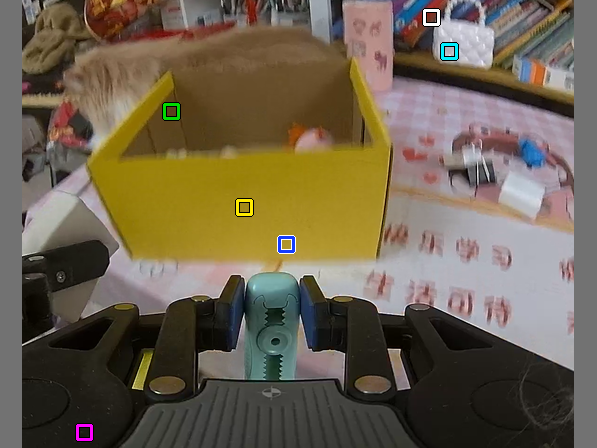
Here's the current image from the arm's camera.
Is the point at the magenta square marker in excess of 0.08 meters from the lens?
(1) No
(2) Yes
(1) No
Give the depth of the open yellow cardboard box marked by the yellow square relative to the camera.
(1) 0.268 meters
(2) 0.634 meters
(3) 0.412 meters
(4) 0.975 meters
(1) 0.268 meters
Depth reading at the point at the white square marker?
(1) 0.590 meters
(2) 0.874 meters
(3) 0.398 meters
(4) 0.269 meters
(1) 0.590 meters
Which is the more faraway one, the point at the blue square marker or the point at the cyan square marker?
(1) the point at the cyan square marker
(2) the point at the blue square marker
(1) the point at the cyan square marker
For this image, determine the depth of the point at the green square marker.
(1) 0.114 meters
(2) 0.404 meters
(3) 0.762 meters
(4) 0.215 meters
(2) 0.404 meters
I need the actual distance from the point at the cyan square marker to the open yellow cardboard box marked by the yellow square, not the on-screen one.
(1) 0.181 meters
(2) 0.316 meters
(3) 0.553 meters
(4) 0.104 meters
(3) 0.553 meters
